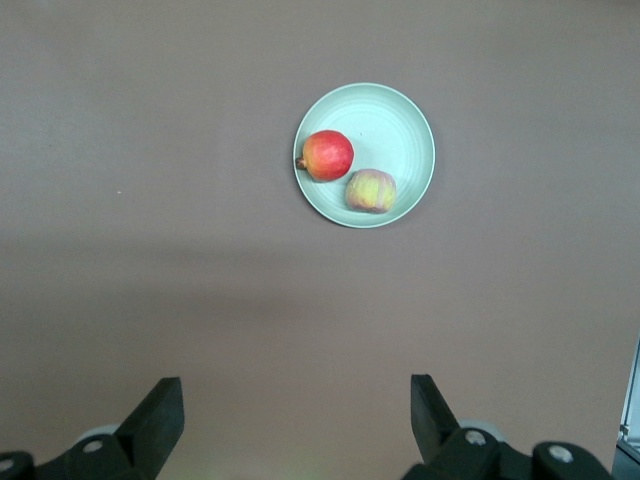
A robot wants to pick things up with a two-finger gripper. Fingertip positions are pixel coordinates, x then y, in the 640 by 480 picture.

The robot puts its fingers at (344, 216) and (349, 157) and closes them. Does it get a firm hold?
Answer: No

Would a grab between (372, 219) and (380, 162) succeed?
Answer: Yes

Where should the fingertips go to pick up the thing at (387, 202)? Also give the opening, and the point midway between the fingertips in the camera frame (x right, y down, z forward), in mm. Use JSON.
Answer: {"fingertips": [[341, 186], [399, 194]], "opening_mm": 90, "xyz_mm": [74, -78, 597]}

